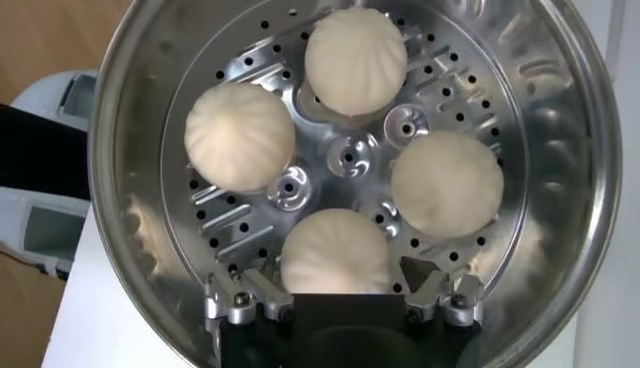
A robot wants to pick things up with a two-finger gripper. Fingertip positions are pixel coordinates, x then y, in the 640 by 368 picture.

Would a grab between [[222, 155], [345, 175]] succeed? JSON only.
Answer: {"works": false, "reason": "finger_hits_object"}

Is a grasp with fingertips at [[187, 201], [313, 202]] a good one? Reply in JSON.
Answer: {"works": false, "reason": "slips"}

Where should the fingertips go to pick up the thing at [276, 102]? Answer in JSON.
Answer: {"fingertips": [[198, 184], [292, 96]]}

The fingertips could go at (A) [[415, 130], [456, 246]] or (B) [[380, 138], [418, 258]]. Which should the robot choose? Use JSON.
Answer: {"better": "A", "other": "slips"}

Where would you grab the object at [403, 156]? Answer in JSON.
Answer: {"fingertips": [[424, 125], [463, 246]]}

